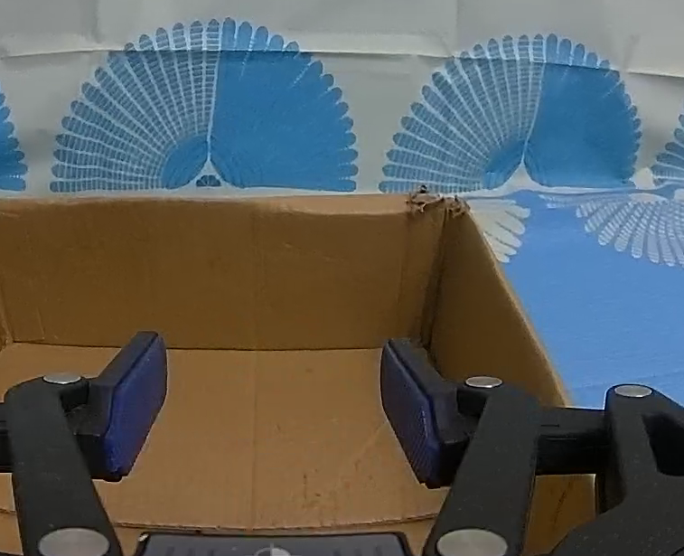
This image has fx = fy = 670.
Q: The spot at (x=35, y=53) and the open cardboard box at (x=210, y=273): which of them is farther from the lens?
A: The spot at (x=35, y=53)
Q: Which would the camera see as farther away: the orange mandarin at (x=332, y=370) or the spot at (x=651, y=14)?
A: Can't see any orange mandarin
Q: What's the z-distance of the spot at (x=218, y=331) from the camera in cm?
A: 40.5 cm
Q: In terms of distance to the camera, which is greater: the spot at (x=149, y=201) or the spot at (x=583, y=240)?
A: The spot at (x=583, y=240)
